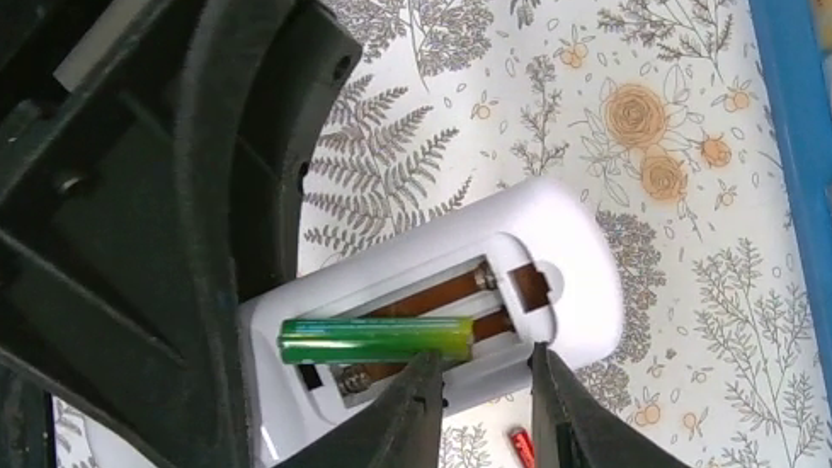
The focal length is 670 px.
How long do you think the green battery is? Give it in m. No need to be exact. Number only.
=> 0.04
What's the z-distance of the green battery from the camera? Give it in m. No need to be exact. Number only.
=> 0.15
